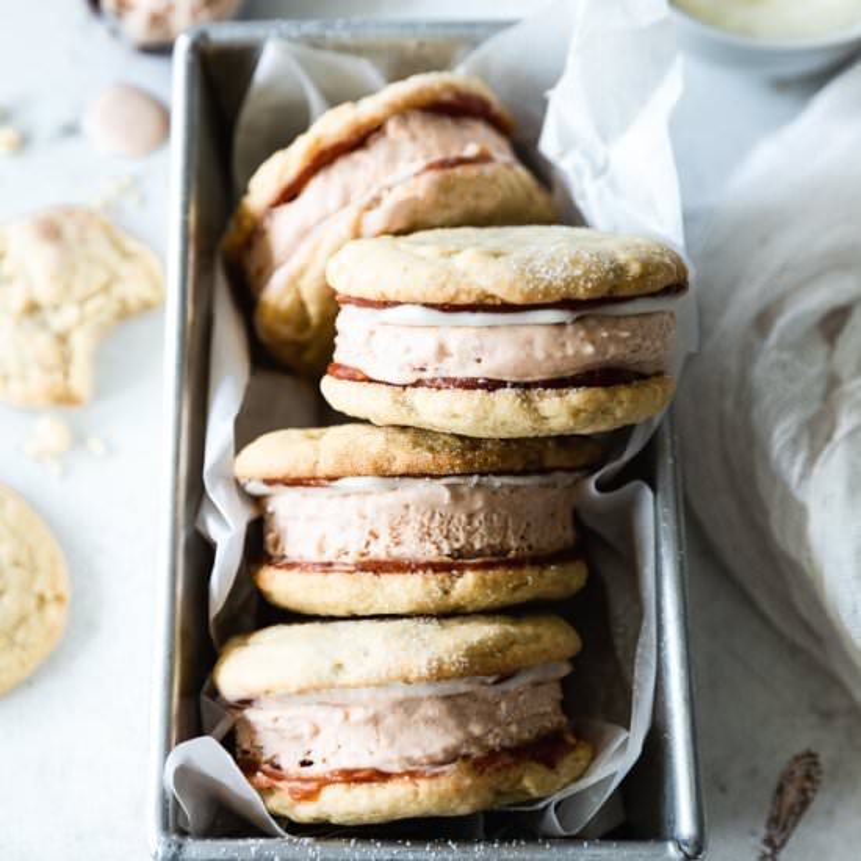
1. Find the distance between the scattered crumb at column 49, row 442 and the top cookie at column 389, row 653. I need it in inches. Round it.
roughly 5 inches
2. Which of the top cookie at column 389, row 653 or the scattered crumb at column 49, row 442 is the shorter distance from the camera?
the top cookie
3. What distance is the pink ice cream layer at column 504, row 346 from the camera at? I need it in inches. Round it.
roughly 16 inches
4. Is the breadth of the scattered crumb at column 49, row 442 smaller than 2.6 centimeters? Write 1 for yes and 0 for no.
1
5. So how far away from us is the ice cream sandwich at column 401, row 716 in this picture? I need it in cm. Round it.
roughly 42 centimeters
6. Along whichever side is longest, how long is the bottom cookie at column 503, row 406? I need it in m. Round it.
roughly 0.07 meters
